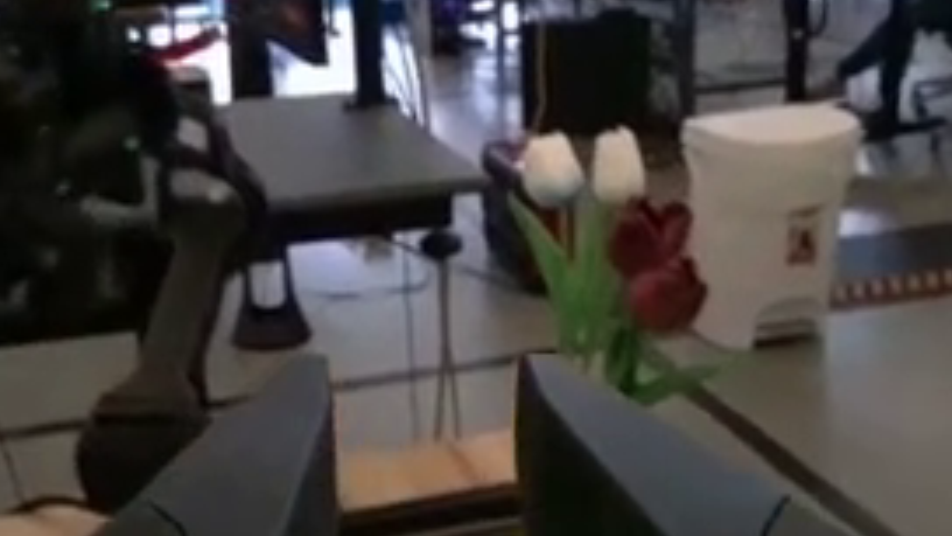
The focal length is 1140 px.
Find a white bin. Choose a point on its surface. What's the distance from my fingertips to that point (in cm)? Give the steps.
Where the fingertips would meet: pixel (434, 397), depth ≈ 10.9 cm
White bin: pixel (771, 152), depth ≈ 293.9 cm
Forward = object depth − fingertip depth = 293.9 − 10.9 = 283.0 cm
Right of the fingertips ≈ 115.3 cm
Down from the fingertips ≈ -15.3 cm
Straight-line distance = √(forward² + right² + down²) = √(283.0² + 115.3² + (-15.3)²) = 306.0 cm
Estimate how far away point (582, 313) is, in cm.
68.1
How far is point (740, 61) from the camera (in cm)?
528.1
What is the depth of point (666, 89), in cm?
527.0
